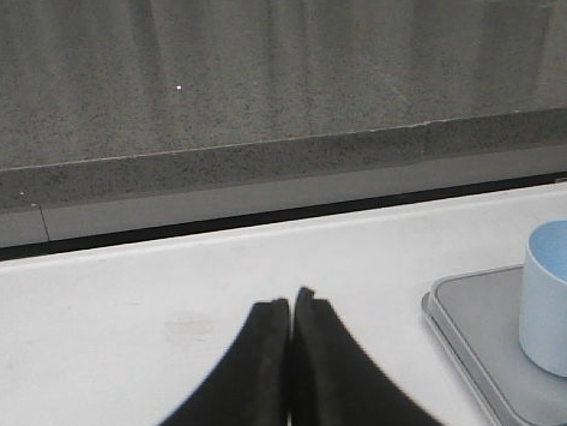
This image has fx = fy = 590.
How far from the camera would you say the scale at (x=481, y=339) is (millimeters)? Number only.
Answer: 416
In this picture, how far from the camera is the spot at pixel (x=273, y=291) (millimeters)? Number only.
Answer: 518
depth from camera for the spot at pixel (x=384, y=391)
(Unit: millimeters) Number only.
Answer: 83
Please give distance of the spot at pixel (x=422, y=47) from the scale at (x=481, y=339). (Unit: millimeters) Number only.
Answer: 462
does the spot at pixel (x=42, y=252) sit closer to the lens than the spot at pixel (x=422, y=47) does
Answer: yes
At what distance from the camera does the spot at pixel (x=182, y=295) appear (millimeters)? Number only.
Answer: 515
